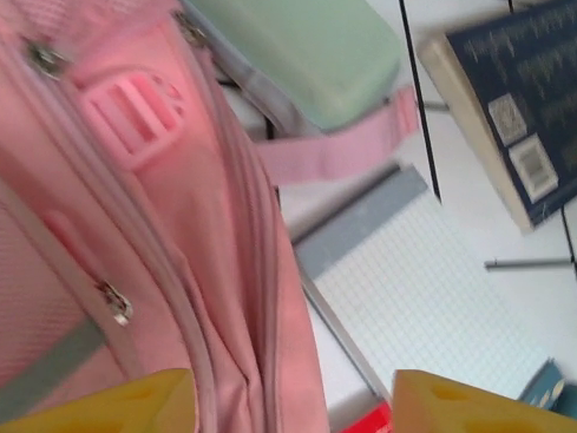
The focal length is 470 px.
depth order the surface at (x=306, y=124) vs the surface at (x=434, y=33) - farther	The surface at (x=434, y=33).
the surface at (x=263, y=7) ↔ the surface at (x=434, y=33) distance	148 mm.
measured distance the surface at (x=263, y=315) to the surface at (x=165, y=212)	51 mm.
the surface at (x=306, y=124)–the surface at (x=78, y=352) distance	137 mm.
the surface at (x=263, y=7) depth value	208 mm.
